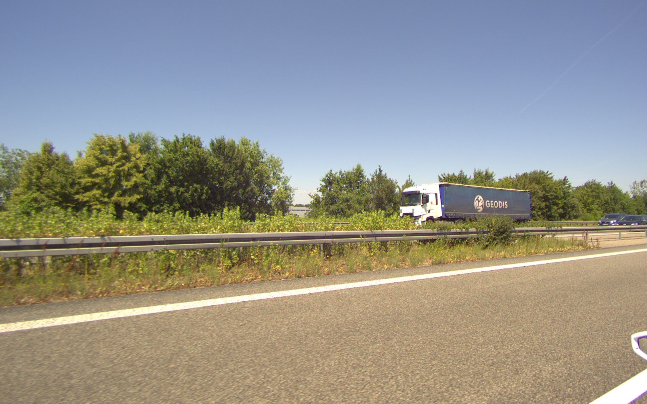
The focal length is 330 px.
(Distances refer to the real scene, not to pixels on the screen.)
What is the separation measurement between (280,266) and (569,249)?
34.8ft

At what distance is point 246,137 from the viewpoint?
35.6m

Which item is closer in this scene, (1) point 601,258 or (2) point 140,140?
(1) point 601,258

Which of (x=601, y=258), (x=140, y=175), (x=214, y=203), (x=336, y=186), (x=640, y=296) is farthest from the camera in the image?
(x=336, y=186)

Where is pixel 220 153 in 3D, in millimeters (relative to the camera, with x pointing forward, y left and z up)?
(30319, 9598, 4447)

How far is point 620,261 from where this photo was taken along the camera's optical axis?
9.47 metres

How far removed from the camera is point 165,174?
90.0 ft

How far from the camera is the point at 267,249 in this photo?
773 centimetres

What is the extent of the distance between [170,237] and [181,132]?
933 inches

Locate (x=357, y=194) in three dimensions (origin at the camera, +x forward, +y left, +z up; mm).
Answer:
(37373, -3530, 1074)

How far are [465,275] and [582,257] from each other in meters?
5.56

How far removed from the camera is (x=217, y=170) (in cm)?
2986

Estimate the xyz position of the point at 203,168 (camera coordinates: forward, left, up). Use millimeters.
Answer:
(28603, 10576, 2969)

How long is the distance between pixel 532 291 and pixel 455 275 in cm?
141

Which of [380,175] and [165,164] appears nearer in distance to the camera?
[165,164]

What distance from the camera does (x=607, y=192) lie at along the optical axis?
6668 cm

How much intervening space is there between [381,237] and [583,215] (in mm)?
70574

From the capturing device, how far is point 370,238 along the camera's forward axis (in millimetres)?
9286

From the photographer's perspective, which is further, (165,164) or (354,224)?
(165,164)

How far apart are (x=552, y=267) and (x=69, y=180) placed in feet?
97.3

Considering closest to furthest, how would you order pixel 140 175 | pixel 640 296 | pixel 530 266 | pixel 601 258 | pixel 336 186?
1. pixel 640 296
2. pixel 530 266
3. pixel 601 258
4. pixel 140 175
5. pixel 336 186

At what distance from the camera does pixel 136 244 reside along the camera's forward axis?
6.45 meters

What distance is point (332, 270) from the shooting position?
7258 mm
